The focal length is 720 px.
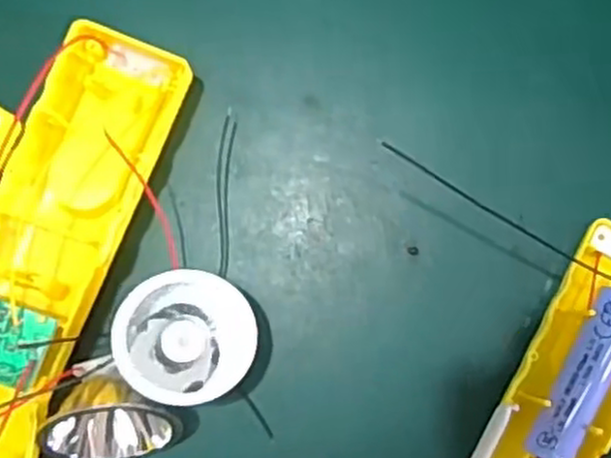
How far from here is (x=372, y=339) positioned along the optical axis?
27.7cm

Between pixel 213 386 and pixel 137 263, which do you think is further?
pixel 137 263

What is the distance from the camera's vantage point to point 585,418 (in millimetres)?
235

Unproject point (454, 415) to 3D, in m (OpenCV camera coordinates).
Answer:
(0.058, 0.072, 0.269)

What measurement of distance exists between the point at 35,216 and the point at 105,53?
6.5 cm

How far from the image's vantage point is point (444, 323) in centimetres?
27.4

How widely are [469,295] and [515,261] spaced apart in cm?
2.3

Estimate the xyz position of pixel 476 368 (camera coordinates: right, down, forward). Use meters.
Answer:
(0.067, 0.054, 0.270)

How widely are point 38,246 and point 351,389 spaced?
4.88 inches

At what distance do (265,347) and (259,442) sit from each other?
0.118 ft

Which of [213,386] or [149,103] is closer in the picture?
[213,386]

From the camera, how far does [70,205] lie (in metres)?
0.28

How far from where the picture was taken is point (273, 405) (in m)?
0.28

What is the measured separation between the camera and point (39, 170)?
0.28m

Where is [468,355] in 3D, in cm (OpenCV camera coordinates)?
(6.3, 4.9, 27.2)

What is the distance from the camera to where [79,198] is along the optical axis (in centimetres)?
28.2

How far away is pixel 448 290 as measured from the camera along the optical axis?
10.83 inches

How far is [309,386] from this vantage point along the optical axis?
0.912 feet
